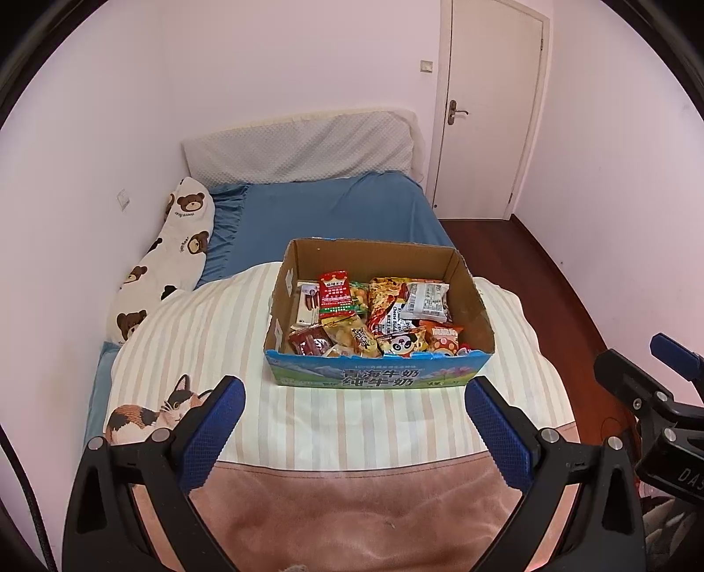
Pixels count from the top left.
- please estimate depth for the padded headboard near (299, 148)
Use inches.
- 58.6 inches
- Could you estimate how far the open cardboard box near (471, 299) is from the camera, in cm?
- 45.8 centimeters
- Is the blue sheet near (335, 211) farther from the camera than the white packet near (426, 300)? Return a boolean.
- true
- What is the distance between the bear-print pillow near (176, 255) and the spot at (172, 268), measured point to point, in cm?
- 8.5 centimeters
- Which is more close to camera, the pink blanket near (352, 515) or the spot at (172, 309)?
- the pink blanket near (352, 515)
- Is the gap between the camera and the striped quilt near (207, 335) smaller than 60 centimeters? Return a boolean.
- true
